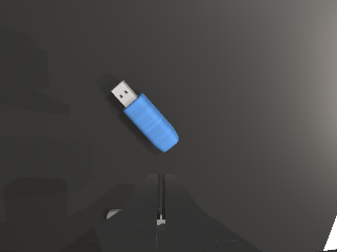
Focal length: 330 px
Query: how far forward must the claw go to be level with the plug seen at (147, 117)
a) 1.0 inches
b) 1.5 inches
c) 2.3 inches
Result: b
